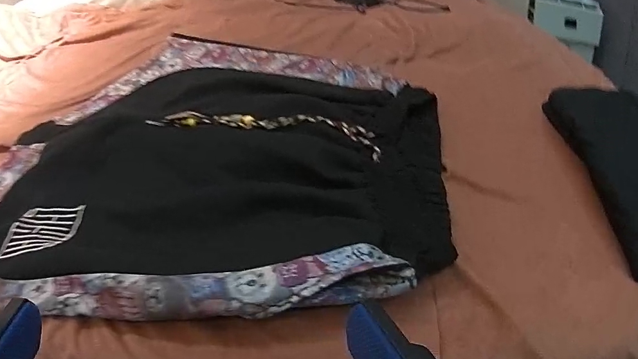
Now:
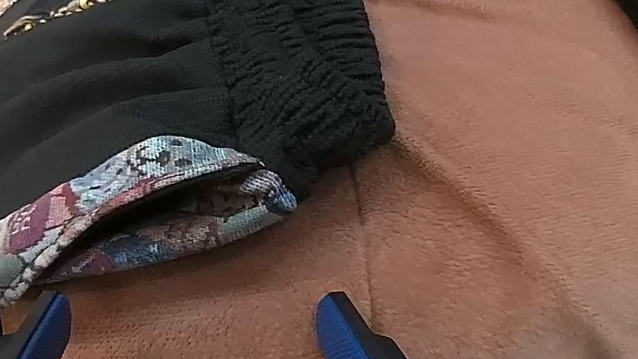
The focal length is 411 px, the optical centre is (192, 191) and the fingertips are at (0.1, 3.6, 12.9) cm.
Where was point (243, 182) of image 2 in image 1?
[402, 271]
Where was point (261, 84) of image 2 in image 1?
[401, 225]
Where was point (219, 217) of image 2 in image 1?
[388, 285]
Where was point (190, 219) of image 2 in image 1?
[375, 283]
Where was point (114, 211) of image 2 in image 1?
[351, 275]
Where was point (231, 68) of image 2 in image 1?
[381, 211]
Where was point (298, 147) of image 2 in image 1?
[421, 259]
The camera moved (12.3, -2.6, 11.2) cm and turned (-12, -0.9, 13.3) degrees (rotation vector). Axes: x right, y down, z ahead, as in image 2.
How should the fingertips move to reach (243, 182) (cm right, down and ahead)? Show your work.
In image 1: (402, 271)
Lens distortion: too large to triangulate
Depth ≈ 12.1 cm
Right of the camera = (x - centre x) · depth / focal length = (243 - 192) · 12.1 / 411 = 1.5 cm
Down from the camera = (y - centre y) · depth / focal length = (182 - 191) · 12.1 / 411 = -0.3 cm
Offset = (right, down, depth) - fingertips = (1.5, -0.3, 12.1) - (0.1, 3.6, 12.9) = (1.4, -3.9, -0.8) cm
Is that point where the fingertips would close? no
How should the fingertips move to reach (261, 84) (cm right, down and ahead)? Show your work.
In image 1: (401, 225)
Lens distortion: too large to triangulate
Depth ≈ 15.7 cm
Right of the camera = (x - centre x) · depth / focal length = (261 - 192) · 15.7 / 411 = 2.6 cm
Down from the camera = (y - centre y) · depth / focal length = (84 - 191) · 15.7 / 411 = -4.1 cm
Offset = (right, down, depth) - fingertips = (2.6, -4.1, 15.7) - (0.1, 3.6, 12.9) = (2.5, -7.7, 2.8) cm
Is that point where the fingertips would close? no
